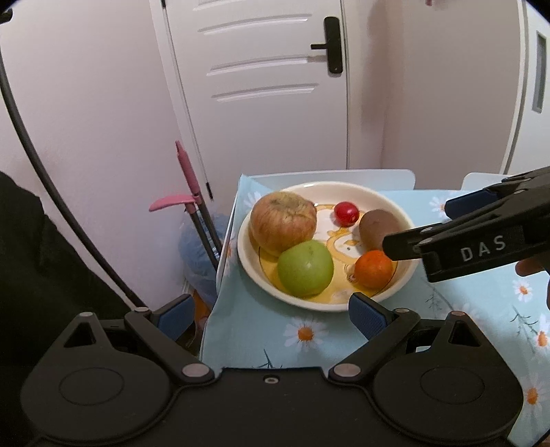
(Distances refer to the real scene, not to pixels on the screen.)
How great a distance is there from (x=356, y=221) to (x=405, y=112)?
0.846 m

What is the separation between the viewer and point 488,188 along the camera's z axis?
14.7 cm

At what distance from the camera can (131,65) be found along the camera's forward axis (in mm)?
688

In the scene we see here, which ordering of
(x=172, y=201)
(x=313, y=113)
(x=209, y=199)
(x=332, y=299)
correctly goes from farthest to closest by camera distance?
(x=209, y=199) → (x=313, y=113) → (x=172, y=201) → (x=332, y=299)

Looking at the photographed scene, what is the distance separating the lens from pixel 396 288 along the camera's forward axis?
209 millimetres

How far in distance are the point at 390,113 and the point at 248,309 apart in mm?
1155

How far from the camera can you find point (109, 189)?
26.13 inches

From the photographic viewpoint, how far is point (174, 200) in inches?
19.87

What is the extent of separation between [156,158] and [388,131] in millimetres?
1068

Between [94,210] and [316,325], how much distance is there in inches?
26.45

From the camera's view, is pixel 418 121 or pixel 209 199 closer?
pixel 418 121

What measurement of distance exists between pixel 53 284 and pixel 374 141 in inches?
53.66

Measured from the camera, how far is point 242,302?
0.252 metres

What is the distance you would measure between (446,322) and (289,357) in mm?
162

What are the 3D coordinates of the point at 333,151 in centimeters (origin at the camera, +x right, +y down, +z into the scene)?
(31.3, -44.1, 123.2)

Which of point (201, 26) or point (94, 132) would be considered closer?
point (94, 132)

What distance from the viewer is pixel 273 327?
0.774 feet

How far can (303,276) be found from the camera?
223 millimetres

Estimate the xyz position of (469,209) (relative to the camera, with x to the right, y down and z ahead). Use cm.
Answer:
(16.1, -2.3, 16.3)

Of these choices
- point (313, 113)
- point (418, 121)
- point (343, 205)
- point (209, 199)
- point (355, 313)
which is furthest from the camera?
point (209, 199)

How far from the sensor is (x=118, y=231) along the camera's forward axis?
71.0 centimetres

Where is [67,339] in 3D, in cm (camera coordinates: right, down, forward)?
(-7.2, 3.6, 6.4)

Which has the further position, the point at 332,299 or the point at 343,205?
the point at 343,205
